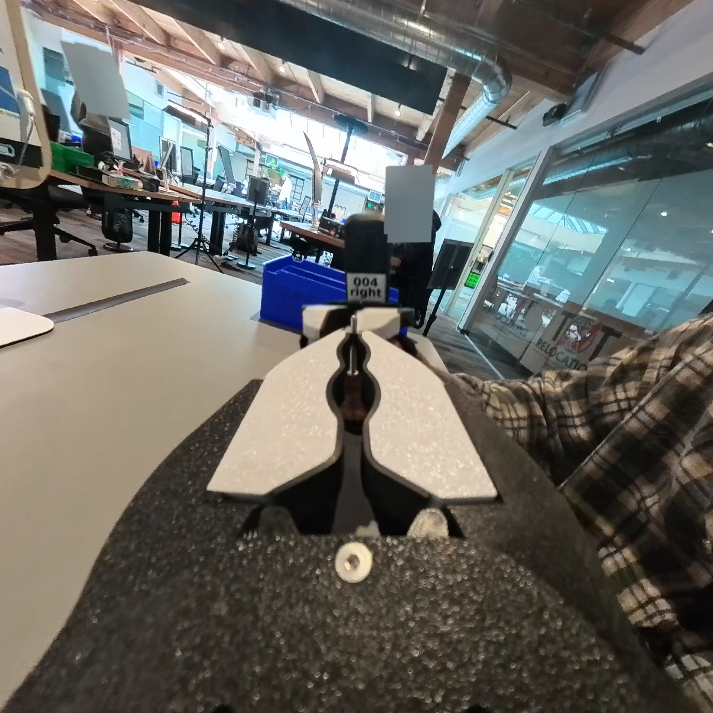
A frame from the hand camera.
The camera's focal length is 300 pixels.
(1) Based on this photo, what's the distance between the thin metal screw seen at (x=352, y=347) and the flat table seen at (x=96, y=366)?
1. 7.0 inches
2. 13.0 inches
Solution: 2
(2) How far from the plastic bin seen at (x=285, y=289) is the sleeve seen at (x=617, y=443)?
1. 20.3 inches
2. 8.7 inches
3. 13.3 inches
4. 31.2 inches
Solution: 1
(3) Checking: how far is the plastic bin seen at (x=285, y=289) from my camera right now?
1. 15.0 inches
2. 21.5 inches
Solution: 2
(4) Which is farther out, the thin metal screw seen at (x=352, y=347) or the sleeve seen at (x=617, y=443)?
1. the sleeve
2. the thin metal screw
Solution: 1
(5) Does the flat table seen at (x=96, y=366) lie farther from the camera than the spot at (x=666, y=249)?
1. No
2. Yes
Solution: 1
